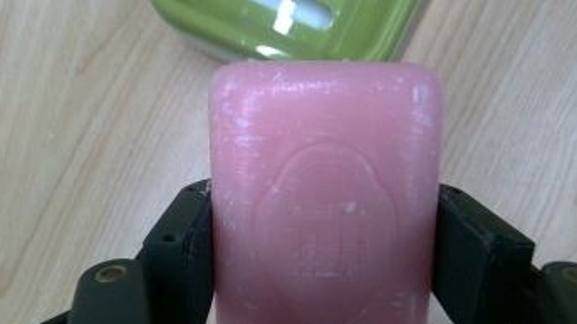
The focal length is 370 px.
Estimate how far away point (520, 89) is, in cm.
15.1
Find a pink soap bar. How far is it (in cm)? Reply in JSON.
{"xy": [327, 126], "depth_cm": 7.4}
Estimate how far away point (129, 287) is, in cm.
6.6
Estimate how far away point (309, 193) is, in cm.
7.7
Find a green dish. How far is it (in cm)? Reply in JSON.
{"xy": [371, 29], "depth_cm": 12.4}
